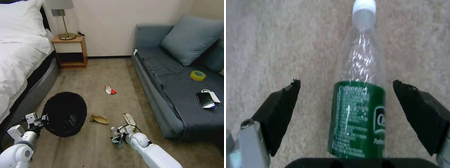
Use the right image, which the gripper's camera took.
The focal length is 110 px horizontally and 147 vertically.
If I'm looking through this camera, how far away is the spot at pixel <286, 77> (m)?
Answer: Somewhere near 0.181 metres.
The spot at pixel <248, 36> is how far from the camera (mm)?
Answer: Maybe 207 millimetres.
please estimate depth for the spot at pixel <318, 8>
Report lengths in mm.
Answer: The depth is 187 millimetres.
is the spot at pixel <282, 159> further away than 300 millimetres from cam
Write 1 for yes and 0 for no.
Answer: 0
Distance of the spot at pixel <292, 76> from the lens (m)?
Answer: That's 0.180 metres.
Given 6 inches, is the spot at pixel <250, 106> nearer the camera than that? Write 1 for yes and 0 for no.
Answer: 0
